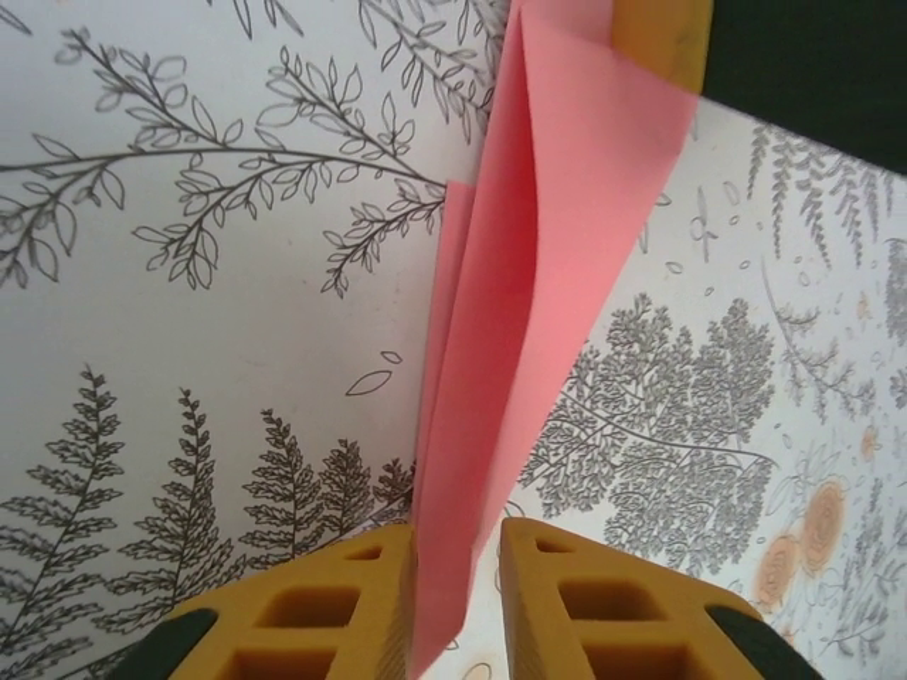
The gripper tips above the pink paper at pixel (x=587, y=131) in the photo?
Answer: no
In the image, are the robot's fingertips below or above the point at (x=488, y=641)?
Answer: above
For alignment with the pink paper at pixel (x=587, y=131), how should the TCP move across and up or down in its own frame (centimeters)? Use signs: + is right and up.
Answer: (2.8, 6.1)
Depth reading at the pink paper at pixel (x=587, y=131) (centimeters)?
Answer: 12.1
